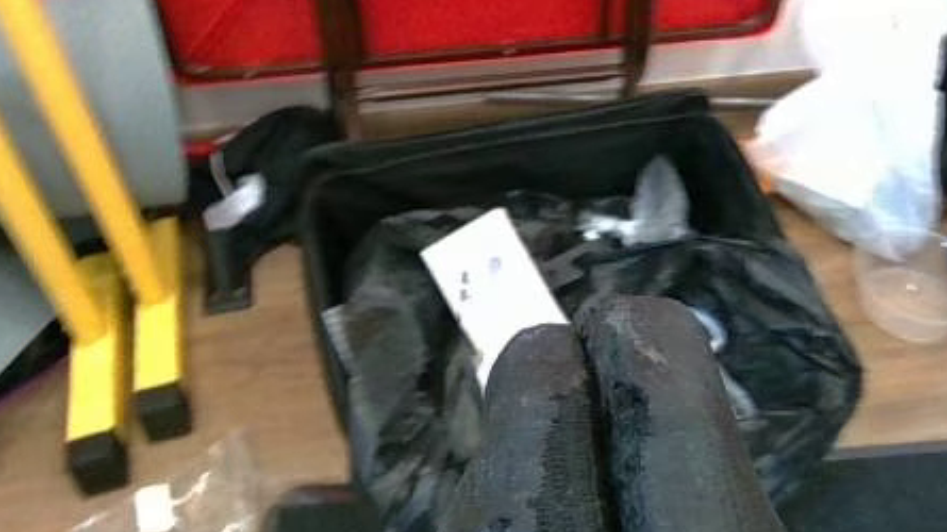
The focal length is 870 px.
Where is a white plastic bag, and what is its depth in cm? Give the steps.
Location: (845, 143)
Edges: (775, 104), (937, 129)
Size in pixels = sqrt((937 - 775)**2 + (129 - 104)**2) = 164 px
True size ~ 21.6 cm
Depth = focal length * true size / size in pixels = 870 * 21.6 / 164 = 114.6 cm
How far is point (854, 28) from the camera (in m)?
1.192
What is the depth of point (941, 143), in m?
1.274
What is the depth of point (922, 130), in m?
1.156
